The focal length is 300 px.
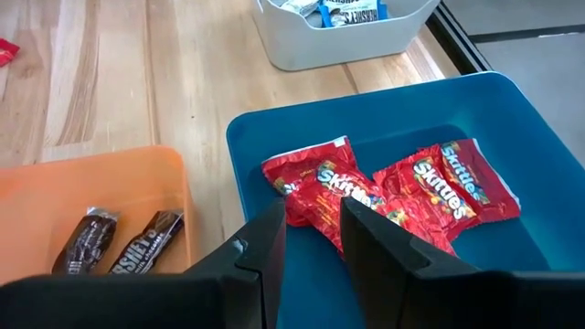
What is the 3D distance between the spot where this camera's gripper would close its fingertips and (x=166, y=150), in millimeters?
135

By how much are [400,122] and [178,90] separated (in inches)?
8.96

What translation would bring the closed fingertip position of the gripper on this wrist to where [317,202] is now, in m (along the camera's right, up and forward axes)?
(0.010, -0.013, 0.126)

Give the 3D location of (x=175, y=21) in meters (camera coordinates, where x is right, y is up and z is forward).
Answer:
(-0.142, 0.172, 0.358)

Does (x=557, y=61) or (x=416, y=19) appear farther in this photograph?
(x=557, y=61)

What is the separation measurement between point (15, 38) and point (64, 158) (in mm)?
179

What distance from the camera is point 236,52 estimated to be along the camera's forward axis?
34.2cm

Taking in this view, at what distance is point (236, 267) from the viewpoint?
0.192 ft

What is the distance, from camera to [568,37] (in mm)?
1775

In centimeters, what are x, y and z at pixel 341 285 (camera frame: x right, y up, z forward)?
(3.8, -9.5, 23.0)

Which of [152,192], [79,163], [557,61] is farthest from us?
[557,61]

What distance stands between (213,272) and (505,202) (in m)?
0.294

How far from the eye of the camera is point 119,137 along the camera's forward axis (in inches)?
10.92

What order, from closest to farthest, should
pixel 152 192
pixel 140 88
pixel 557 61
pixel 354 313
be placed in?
pixel 354 313 → pixel 152 192 → pixel 140 88 → pixel 557 61

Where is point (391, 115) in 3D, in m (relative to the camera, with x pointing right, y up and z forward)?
(0.092, 0.044, 0.274)

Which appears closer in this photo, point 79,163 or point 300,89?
point 79,163

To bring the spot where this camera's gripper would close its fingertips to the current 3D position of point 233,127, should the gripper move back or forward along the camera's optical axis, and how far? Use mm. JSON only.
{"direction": "forward", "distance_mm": 106}

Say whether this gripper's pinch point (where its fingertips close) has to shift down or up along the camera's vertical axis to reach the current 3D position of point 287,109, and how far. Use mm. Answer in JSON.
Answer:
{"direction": "up", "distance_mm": 60}

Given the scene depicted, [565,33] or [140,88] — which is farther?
[565,33]

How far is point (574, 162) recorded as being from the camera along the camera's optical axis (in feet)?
0.741

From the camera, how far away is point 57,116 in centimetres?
28.3

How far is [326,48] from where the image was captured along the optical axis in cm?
31.2

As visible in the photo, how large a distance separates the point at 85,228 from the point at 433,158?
29.3 cm

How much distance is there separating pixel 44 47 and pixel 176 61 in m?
0.145

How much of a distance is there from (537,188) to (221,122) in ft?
0.958

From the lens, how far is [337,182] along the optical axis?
24.8 cm

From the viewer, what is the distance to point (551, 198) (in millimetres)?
245
